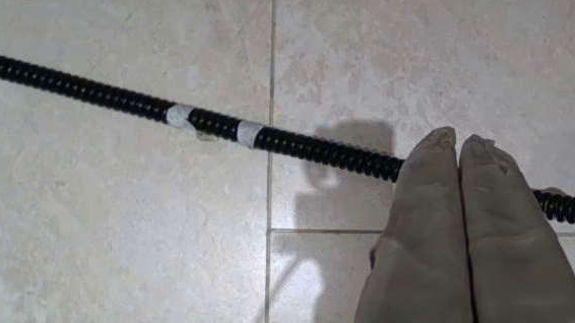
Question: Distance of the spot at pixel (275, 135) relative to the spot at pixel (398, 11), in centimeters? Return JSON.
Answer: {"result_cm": 16.2}

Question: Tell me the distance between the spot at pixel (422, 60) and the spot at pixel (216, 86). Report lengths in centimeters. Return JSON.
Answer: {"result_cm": 18.8}

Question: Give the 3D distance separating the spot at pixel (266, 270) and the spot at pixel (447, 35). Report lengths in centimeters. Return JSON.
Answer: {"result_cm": 26.9}

